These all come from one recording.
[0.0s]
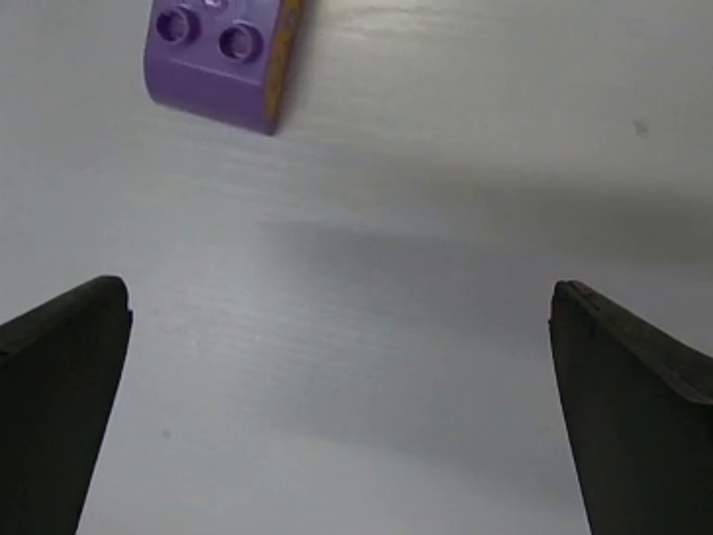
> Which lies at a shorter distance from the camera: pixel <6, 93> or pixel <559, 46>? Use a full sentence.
Between pixel <6, 93> and pixel <559, 46>, the lens is nearest to pixel <559, 46>.
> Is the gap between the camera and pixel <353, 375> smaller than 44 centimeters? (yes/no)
Yes.
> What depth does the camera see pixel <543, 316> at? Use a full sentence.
Pixel <543, 316> lies at roughly 20.3 centimeters from the camera.
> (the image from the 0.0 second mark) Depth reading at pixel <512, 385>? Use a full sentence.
The depth of pixel <512, 385> is 21.1 centimeters.
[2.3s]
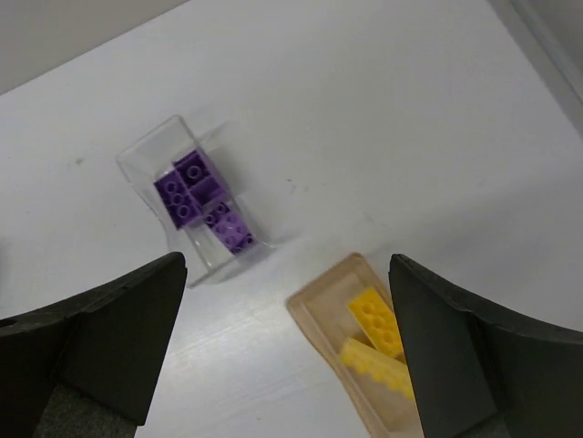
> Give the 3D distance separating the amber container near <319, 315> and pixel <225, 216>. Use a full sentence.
Going straight from the amber container near <319, 315> to pixel <225, 216> covers 14.2 centimeters.
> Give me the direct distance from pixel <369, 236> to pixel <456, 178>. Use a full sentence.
Measured in 3D, the distance from pixel <369, 236> to pixel <456, 178> is 11.1 centimeters.
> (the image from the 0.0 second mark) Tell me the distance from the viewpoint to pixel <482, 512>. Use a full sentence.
Relative to the camera, pixel <482, 512> sits at a depth of 22.4 centimeters.
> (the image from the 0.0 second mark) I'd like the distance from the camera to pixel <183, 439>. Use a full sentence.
Pixel <183, 439> has a depth from the camera of 23.7 centimeters.
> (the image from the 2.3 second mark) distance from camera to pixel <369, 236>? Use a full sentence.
Along the camera's viewing axis, pixel <369, 236> is 37.5 centimeters out.
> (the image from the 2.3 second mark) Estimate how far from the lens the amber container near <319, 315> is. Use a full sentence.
The z-distance from the camera to the amber container near <319, 315> is 36.6 centimeters.
